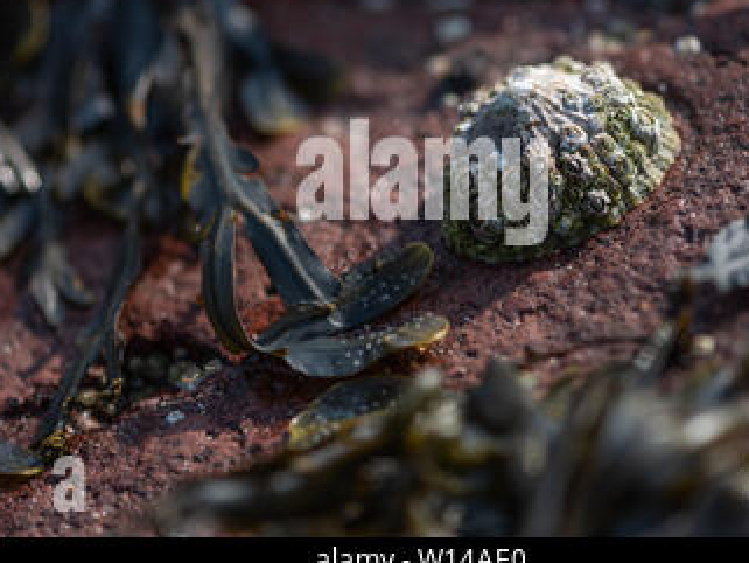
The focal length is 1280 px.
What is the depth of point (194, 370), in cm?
21.3
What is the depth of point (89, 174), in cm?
25.7
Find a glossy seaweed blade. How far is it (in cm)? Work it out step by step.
Position in the image: (96, 339)
Edges: (50, 447), (136, 218)
Size in pixels = √((136 − 50)² + (447 − 218)²) = 245 px
True size ≈ 4.1 cm
Depth = focal length × true size / size in pixels = 1280 × 4.1 / 245 = 21.4 cm
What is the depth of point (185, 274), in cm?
23.4
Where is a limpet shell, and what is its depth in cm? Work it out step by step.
Position in the image: (575, 150)
Edges: (442, 232), (659, 96)
Size in pixels = √((659 − 442)² + (232 − 96)²) = 256 px
True size ≈ 4.2 cm
Depth = focal length × true size / size in pixels = 1280 × 4.2 / 256 = 21.0 cm
